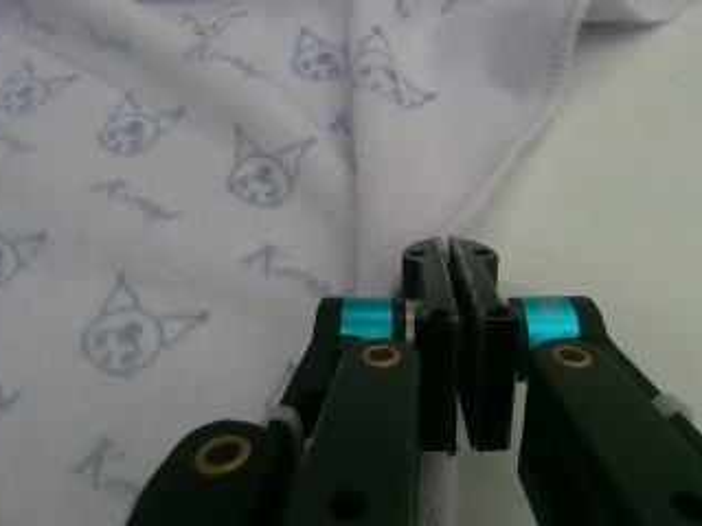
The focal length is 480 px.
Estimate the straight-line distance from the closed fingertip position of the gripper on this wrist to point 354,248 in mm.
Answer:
21

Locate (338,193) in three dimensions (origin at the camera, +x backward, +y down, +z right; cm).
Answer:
(-12.0, -1.7, -0.3)

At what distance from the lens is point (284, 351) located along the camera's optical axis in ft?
0.332

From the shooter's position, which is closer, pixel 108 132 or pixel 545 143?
pixel 545 143

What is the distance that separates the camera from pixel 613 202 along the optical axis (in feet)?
0.395

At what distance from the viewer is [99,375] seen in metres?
0.105

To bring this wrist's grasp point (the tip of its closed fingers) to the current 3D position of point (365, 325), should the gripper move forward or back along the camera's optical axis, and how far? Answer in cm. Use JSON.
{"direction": "back", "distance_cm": 3.2}

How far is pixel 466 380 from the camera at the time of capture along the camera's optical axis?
0.259 ft

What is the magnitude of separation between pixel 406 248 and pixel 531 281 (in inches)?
1.57

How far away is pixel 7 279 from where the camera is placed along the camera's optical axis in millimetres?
128

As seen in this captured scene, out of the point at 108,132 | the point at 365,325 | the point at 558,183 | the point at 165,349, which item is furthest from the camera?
the point at 108,132

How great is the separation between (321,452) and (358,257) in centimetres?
5.7

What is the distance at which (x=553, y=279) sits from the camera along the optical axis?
11.3 centimetres

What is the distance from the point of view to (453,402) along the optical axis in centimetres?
7.7

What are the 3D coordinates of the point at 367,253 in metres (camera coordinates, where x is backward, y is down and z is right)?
(-0.103, -0.002, 0.004)

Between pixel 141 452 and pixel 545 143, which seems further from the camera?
pixel 545 143

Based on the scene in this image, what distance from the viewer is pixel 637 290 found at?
0.108m

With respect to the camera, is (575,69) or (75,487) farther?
(575,69)

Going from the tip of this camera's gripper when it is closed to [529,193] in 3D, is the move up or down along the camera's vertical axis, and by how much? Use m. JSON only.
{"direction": "up", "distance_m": 0.025}

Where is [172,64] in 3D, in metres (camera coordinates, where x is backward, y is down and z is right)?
(-0.166, -0.067, -0.059)

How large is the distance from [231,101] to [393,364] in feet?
0.371

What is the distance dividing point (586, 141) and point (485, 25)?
2.01 inches

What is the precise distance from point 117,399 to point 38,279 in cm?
4.6

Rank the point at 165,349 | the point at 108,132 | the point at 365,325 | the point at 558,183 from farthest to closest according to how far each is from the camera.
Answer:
the point at 108,132
the point at 558,183
the point at 165,349
the point at 365,325

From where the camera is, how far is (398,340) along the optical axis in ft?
0.254

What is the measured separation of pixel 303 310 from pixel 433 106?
0.071m

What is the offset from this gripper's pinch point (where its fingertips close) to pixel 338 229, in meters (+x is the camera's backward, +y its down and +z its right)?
(-0.004, -0.015, -0.022)
